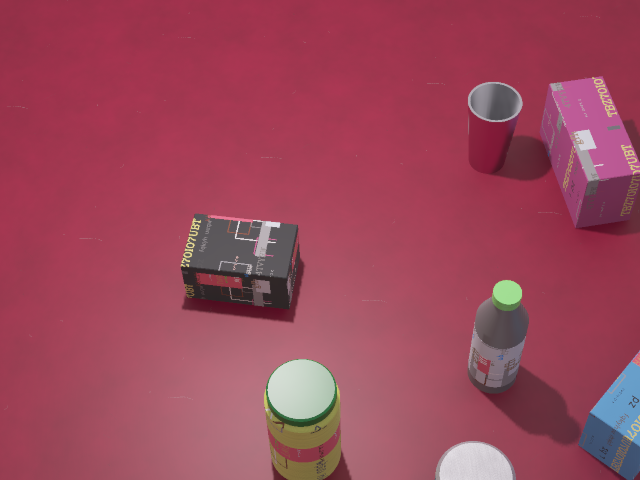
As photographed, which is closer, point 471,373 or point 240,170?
point 471,373

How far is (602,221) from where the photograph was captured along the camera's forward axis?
1457mm

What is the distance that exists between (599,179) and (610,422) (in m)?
0.314

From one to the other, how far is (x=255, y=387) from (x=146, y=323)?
0.524 ft

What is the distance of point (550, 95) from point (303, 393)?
554mm

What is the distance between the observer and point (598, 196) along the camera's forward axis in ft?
4.631

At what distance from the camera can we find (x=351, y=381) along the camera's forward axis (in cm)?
134.0

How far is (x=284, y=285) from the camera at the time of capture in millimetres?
1357

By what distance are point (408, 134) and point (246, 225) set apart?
293 mm

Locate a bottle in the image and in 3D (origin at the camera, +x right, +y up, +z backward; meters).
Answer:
(498, 339), at (0.189, -0.105, -1.232)

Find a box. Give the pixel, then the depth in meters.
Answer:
(241,261), 1.359 meters

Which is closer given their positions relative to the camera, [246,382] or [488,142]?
[246,382]

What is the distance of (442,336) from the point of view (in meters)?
1.372

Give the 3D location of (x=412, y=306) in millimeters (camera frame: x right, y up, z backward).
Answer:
(111, -80, -1398)

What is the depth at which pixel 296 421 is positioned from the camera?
1.149m

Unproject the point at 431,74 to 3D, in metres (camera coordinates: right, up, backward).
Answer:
(0.155, 0.230, -1.620)

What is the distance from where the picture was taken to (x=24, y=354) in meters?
1.371

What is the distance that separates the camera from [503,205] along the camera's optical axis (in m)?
1.483

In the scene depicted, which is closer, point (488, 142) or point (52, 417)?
point (52, 417)
